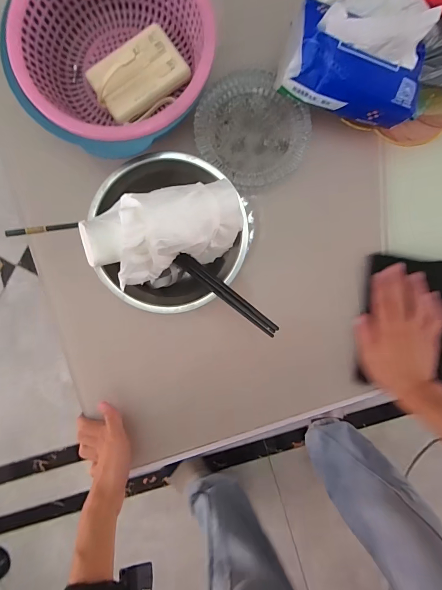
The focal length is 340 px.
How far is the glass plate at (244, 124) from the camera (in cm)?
44.0
